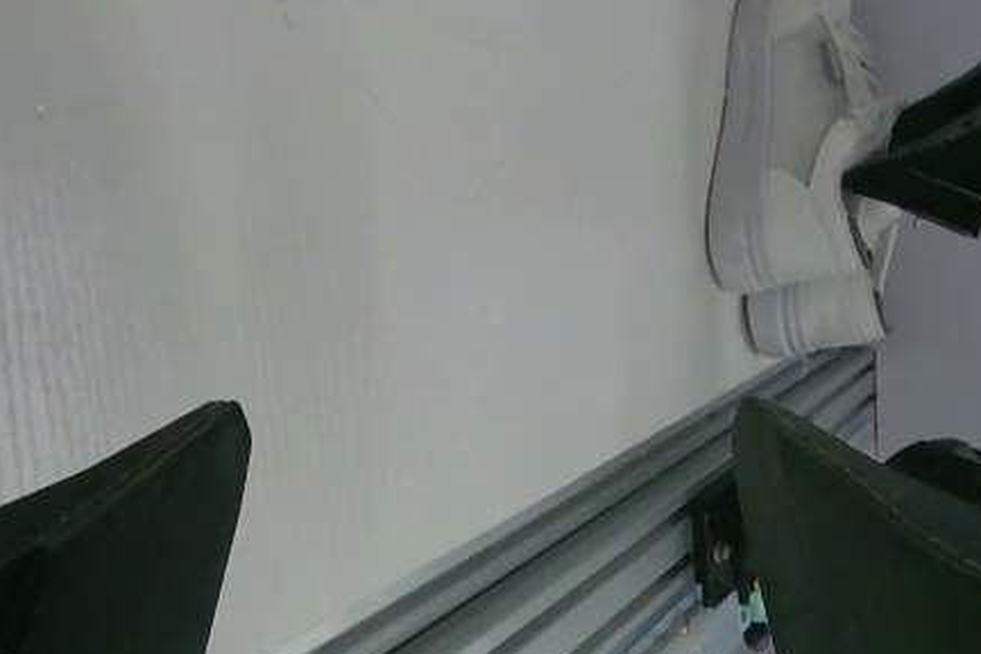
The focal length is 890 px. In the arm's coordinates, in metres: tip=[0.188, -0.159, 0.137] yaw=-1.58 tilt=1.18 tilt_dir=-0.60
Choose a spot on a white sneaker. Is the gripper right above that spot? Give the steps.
White sneaker: at (803, 112)
Where the gripper would land: (99, 385)
Error right in the picture ≈ 0.402 m
Error up in the picture ≈ 0.136 m
Picture right, in the arm's axes = (cos(yaw), sin(yaw)) = (cos(-1.58), sin(-1.58)) = (-0.009, -1.000)
Picture up, in the arm's axes = (-sin(yaw), cos(yaw)) = (1.000, -0.009)
Move = error right · picture right + error up · picture up = 0.402 · (-0.009, -1.000) + 0.136 · (1.000, -0.009) = (0.132, -0.403) m
Goal = tip + move = (0.188, -0.159) + (0.132, -0.403) = (0.320, -0.562) m
Distance to move = √(0.132² + (-0.403)²) = 0.424 m
Lined up (within 0.02 m)? 0.424 ≥ 0.02, so no
